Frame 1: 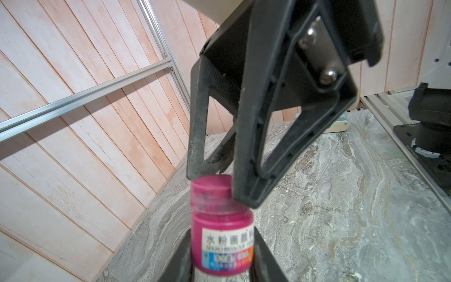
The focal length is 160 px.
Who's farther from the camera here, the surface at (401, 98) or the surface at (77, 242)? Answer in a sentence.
Of the pair the surface at (401, 98) and the surface at (77, 242), the one farther out is the surface at (401, 98).

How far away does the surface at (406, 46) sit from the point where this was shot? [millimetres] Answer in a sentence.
The picture puts the surface at (406, 46) at a depth of 473 millimetres.

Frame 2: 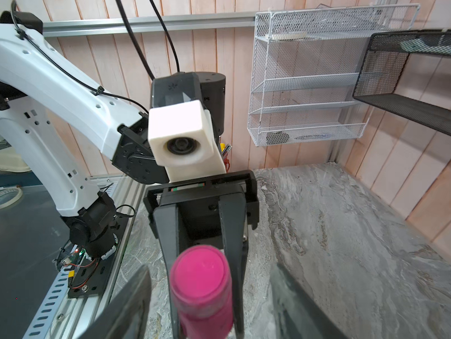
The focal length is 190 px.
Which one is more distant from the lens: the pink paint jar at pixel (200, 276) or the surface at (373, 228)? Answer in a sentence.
In this photo, of the pink paint jar at pixel (200, 276) and the surface at (373, 228), the more distant one is the surface at (373, 228).

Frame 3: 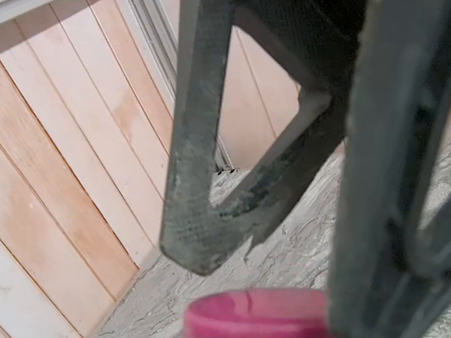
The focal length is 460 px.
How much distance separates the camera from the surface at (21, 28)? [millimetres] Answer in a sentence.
From where the picture was taken, the surface at (21, 28) is about 624 millimetres away.

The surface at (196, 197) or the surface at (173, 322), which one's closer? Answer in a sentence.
Out of the surface at (173, 322) and the surface at (196, 197), closest to the camera is the surface at (196, 197).

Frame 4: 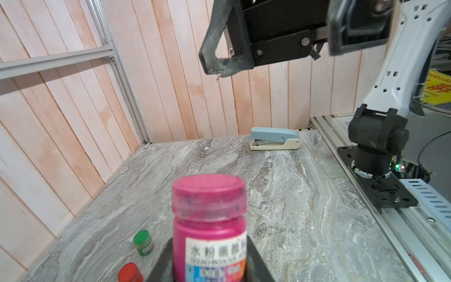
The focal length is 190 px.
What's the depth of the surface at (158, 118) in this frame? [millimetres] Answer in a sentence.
Measured from the camera, the surface at (158, 118) is 778 millimetres away.

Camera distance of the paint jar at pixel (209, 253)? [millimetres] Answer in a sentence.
The paint jar at pixel (209, 253) sits 66 millimetres from the camera.

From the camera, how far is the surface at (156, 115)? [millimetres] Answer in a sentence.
The camera sees the surface at (156, 115) at a depth of 771 millimetres.

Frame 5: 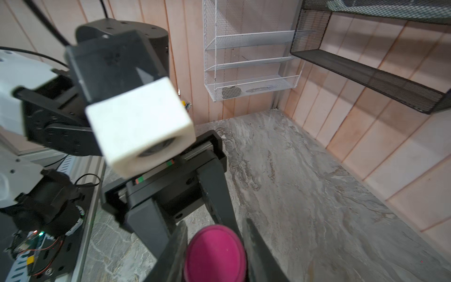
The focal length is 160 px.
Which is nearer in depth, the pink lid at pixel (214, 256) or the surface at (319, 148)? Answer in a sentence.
Of the pink lid at pixel (214, 256) and the surface at (319, 148), the shallower in depth is the pink lid at pixel (214, 256).

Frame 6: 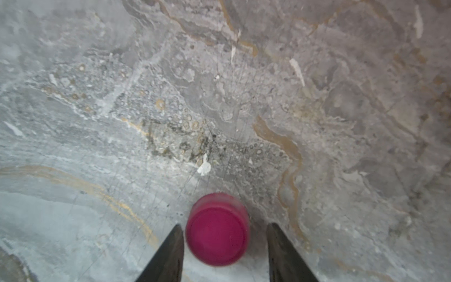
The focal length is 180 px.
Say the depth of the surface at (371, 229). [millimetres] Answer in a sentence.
By my estimate, the surface at (371, 229) is 97 millimetres from the camera.

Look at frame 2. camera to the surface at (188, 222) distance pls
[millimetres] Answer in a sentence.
The distance between the lens and the surface at (188, 222) is 168 millimetres.

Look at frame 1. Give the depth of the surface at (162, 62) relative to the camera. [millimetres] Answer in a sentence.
By my estimate, the surface at (162, 62) is 663 millimetres from the camera.

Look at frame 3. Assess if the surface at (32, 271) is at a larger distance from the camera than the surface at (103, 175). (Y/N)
N.

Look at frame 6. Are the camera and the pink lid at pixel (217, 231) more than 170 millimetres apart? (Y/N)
N.

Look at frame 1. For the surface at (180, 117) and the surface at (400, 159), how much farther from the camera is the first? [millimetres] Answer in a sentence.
From the camera, the surface at (180, 117) is more distant than the surface at (400, 159) by 413 millimetres.

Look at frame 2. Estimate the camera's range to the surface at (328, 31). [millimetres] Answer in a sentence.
The picture puts the surface at (328, 31) at a depth of 469 millimetres.

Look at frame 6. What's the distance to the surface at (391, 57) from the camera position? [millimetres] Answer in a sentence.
Relative to the camera, the surface at (391, 57) sits at a depth of 80 millimetres.

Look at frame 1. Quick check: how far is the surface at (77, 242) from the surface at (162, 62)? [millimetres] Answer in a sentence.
The 3D distance between the surface at (77, 242) and the surface at (162, 62) comes to 625 millimetres.

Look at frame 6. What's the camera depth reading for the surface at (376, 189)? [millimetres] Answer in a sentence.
The surface at (376, 189) appears at a camera distance of 93 millimetres.

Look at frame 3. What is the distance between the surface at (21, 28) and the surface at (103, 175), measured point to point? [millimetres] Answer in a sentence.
In the real scene, the surface at (21, 28) and the surface at (103, 175) are separated by 205 millimetres, point to point.

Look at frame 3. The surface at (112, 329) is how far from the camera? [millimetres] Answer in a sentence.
The distance from the camera to the surface at (112, 329) comes out to 598 millimetres.

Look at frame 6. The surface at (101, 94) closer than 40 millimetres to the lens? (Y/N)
N.

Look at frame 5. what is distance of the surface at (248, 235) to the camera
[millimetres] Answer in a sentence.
In camera coordinates, the surface at (248, 235) has a depth of 79 millimetres.

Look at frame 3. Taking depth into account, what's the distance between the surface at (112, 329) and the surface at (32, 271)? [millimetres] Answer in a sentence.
A string stretched from the surface at (112, 329) to the surface at (32, 271) would measure 118 millimetres.

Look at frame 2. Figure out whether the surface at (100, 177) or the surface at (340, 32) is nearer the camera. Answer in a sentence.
When the surface at (340, 32) and the surface at (100, 177) are compared by distance to the camera, the closer is the surface at (340, 32).

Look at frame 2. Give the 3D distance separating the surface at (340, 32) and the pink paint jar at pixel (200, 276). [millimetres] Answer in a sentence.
The vector from the surface at (340, 32) to the pink paint jar at pixel (200, 276) has a length of 597 millimetres.

